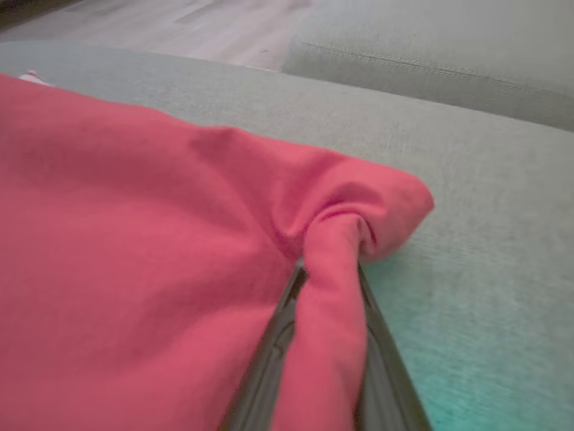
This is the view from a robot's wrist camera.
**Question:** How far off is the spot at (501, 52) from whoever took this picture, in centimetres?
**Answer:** 37.3cm

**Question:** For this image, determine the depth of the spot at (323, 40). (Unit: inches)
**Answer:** 17.3in

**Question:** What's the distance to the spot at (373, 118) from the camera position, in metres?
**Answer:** 0.223m

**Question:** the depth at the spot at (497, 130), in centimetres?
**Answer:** 21.4cm

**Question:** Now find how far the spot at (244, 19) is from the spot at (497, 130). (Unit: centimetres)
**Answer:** 168.1cm

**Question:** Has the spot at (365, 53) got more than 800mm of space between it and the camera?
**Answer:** no

